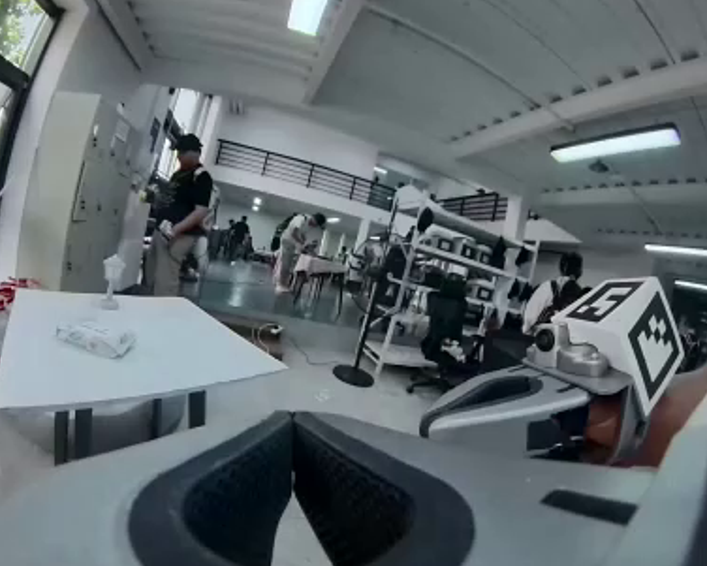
Along the viewing direction, how far away is pixel (x=70, y=198)? 125 centimetres
pack visible? yep
Give the depth of pixel (x=282, y=318) relative to the camera. 327 centimetres
